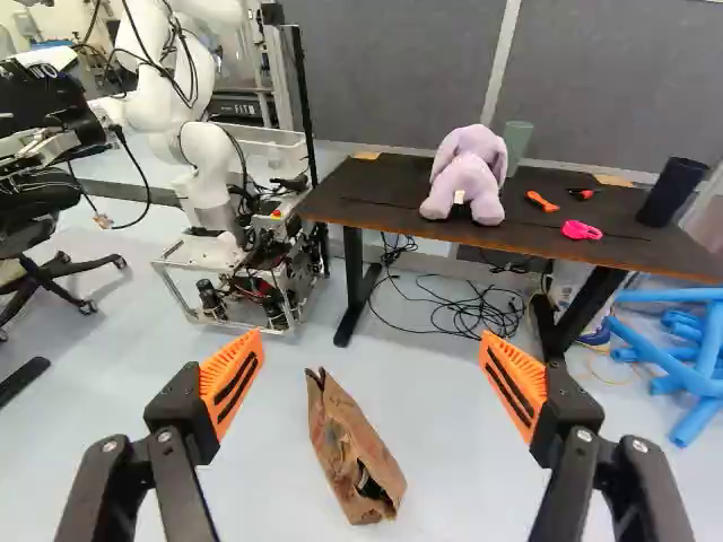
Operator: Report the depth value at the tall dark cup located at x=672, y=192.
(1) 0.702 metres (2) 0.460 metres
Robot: 1
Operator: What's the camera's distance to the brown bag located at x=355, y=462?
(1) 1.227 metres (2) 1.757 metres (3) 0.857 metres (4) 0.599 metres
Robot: 4
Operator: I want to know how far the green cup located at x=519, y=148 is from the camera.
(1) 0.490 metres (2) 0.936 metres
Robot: 2
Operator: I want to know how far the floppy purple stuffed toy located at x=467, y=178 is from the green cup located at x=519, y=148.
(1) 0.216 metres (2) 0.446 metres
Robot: 2
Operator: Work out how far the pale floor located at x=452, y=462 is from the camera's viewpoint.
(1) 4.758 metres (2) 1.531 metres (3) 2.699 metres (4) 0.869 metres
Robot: 4
